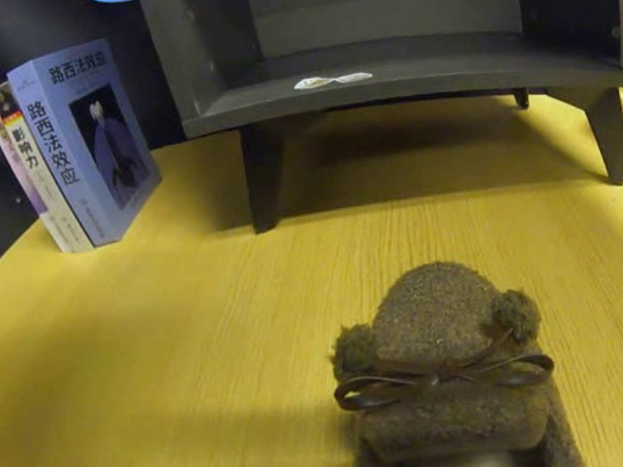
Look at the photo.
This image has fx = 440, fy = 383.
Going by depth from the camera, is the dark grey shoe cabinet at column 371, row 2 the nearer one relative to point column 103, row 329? no
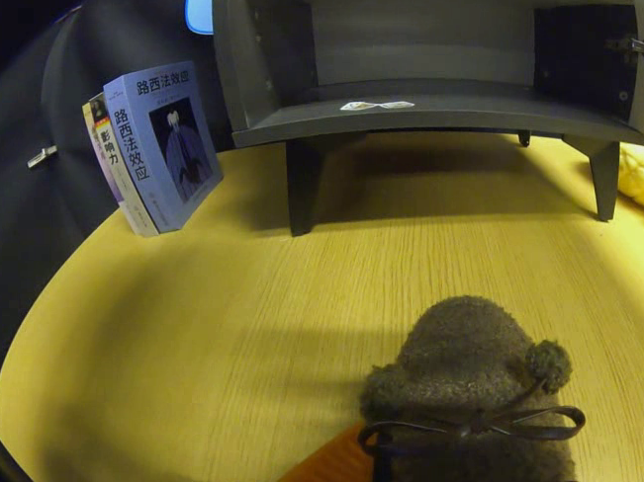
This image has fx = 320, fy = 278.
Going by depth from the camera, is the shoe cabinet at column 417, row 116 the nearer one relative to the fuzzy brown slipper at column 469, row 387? no
